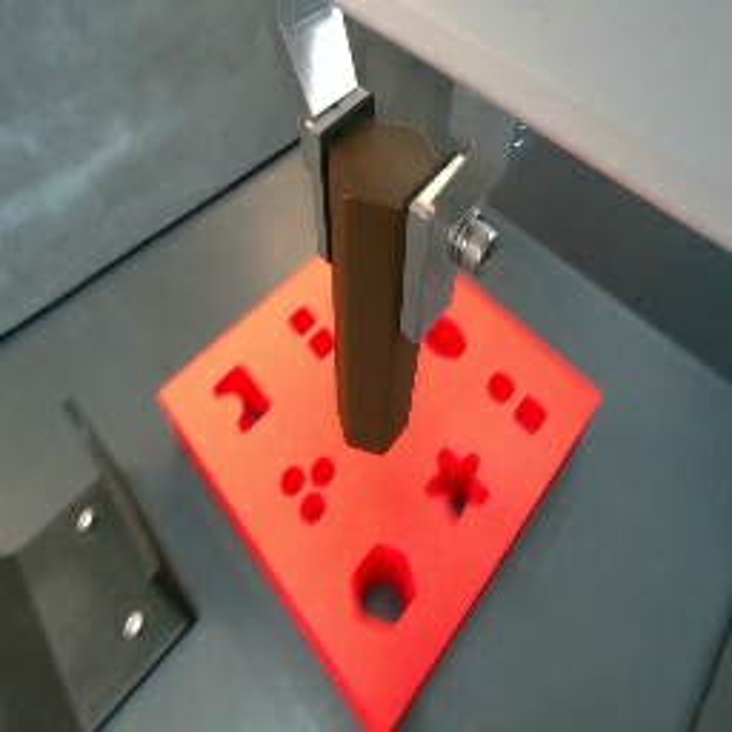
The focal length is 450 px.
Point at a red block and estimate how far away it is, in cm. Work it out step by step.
Location: (378, 561)
Opposite edges: (223, 336), (494, 569)
Apparent size = sqrt((494 - 223)**2 + (569 - 336)**2) = 357 px
Actual size ~ 23.0 cm
Depth = focal length * actual size / apparent size = 450 * 23.0 / 357 = 29.0 cm
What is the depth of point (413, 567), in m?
0.265
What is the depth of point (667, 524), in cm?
32.6
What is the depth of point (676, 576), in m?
0.309
